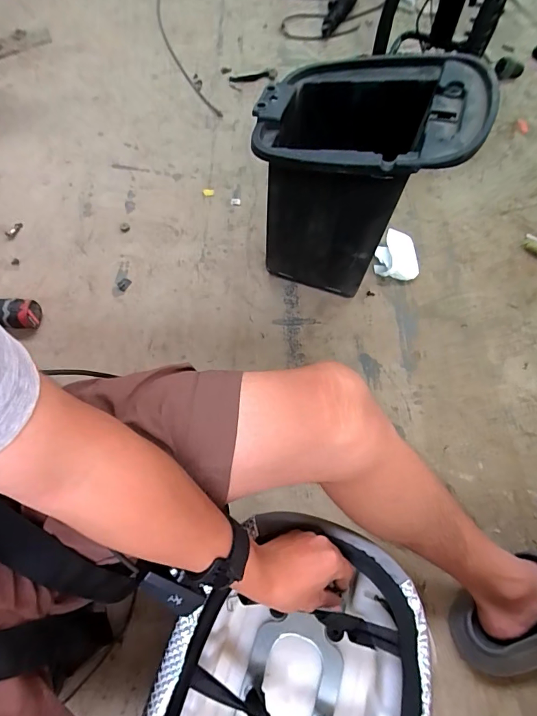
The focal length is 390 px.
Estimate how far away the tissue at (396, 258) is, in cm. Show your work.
Opposite edges: (396, 230), (396, 280)
Actual size ≈ 10.3 cm
Apparent size = 280 - 230 = 50 px
Distance from the camera = focal length × actual size / apparent size = 390 × 10.3 / 50 = 80.3 cm
